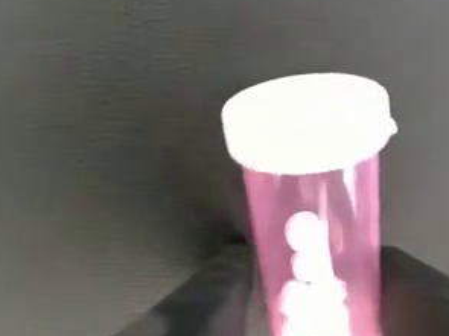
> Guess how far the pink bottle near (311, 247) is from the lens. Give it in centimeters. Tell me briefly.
Approximately 8.2 cm.
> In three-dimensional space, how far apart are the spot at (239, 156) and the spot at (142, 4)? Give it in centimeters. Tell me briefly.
It's about 2.8 cm.
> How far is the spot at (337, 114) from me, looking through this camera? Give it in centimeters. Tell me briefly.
7.9 cm, roughly.
